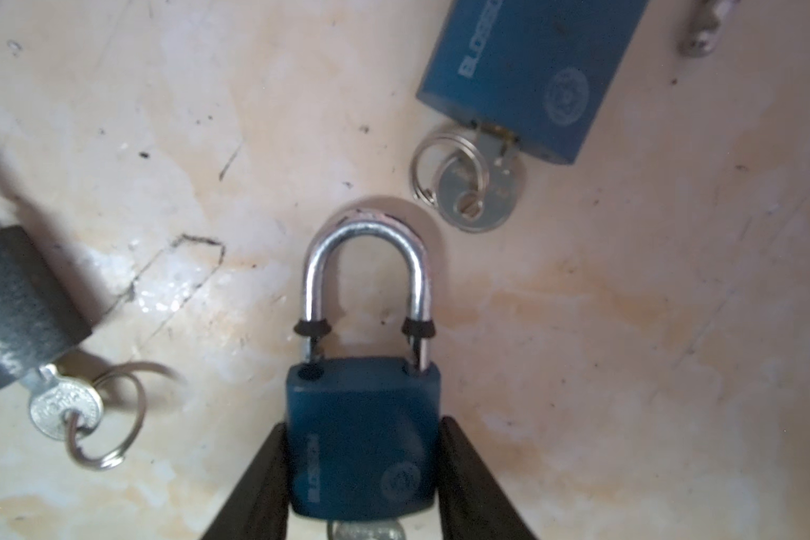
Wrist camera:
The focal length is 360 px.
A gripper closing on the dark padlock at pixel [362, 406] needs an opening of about 3.3 centimeters.
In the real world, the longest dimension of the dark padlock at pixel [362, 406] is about 6.8 centimeters.
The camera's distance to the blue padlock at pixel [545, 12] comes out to 6.8 centimeters.
